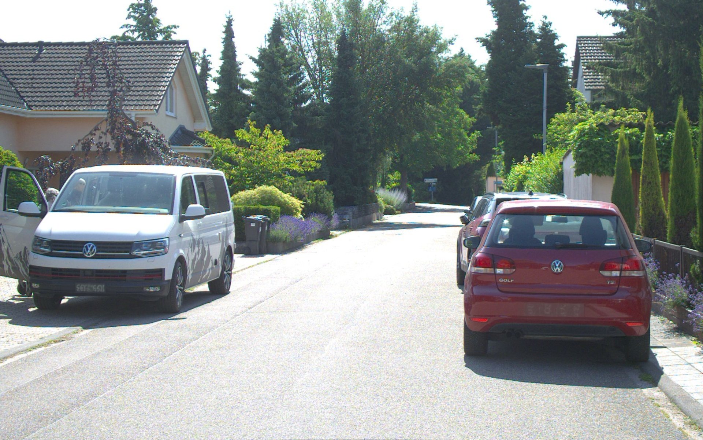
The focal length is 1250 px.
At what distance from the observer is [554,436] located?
8289 mm

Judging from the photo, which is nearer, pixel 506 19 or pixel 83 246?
pixel 83 246

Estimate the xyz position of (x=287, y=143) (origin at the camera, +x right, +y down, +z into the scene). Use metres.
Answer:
(-2.14, -2.51, 44.06)

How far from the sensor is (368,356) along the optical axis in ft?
39.0

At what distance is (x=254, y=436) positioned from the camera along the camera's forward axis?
8.06 metres

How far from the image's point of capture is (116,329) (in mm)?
14615

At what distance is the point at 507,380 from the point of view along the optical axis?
10.6m

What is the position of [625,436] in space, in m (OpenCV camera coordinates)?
(1.82, 1.44, 8.23)

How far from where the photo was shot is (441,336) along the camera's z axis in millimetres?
13608

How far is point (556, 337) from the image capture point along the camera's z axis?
11201 millimetres

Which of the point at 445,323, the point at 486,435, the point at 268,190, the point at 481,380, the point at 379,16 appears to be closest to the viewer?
the point at 486,435

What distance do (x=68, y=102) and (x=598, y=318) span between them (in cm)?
3052

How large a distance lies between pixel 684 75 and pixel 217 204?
34.0m

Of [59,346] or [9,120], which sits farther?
[9,120]

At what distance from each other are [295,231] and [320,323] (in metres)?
17.6

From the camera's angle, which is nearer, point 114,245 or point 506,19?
point 114,245

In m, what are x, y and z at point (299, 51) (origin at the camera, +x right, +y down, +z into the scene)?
(-2.24, -7.35, 56.57)

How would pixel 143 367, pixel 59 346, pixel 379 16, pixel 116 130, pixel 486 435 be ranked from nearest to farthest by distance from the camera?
1. pixel 486 435
2. pixel 143 367
3. pixel 59 346
4. pixel 116 130
5. pixel 379 16

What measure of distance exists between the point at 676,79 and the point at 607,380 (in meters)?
39.5

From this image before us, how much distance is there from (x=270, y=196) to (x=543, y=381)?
85.8ft

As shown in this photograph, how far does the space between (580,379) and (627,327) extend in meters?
0.71

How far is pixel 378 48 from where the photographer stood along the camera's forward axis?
60.6 meters

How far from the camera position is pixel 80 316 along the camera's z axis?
52.0ft
